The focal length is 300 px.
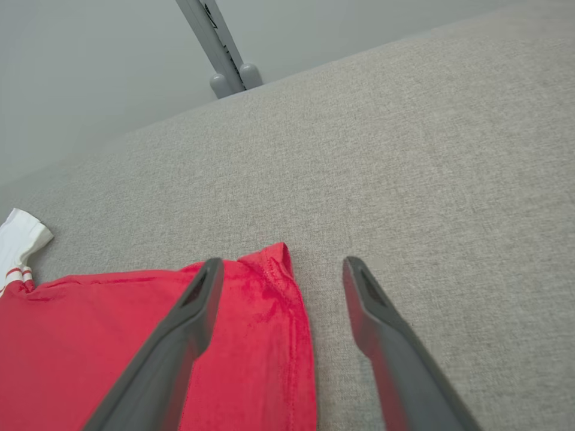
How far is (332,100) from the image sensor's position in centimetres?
27.6

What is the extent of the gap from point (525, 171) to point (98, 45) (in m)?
0.718

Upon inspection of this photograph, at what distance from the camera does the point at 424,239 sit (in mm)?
174

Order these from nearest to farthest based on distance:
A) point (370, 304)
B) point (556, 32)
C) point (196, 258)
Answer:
point (370, 304) → point (196, 258) → point (556, 32)

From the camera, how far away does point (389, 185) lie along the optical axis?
0.201 meters

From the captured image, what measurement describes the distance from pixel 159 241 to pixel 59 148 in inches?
30.60

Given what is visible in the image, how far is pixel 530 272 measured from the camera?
14.9 cm

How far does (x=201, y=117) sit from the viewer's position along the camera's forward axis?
34.4cm

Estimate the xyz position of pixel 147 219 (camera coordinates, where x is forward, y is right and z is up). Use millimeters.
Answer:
(253, -122, -4)

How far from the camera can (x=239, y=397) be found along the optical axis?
0.149 meters

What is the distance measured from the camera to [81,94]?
66.2 cm

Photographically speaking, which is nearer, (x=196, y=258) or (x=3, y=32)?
(x=196, y=258)

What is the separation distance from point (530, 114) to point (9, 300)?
44.1 centimetres

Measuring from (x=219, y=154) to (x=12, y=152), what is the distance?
2.847 ft

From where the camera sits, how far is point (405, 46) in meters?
0.302

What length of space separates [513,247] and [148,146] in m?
0.343

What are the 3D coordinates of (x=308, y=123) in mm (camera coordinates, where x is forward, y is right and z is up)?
(266, 18, 80)

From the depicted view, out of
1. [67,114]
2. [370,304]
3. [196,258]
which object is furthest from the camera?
[67,114]

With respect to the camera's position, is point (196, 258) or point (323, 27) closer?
point (196, 258)

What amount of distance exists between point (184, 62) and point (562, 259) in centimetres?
67.4

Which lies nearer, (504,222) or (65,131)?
(504,222)

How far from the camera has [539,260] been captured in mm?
151

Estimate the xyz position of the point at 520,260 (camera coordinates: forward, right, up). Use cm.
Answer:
(15.4, 12.1, -2.4)
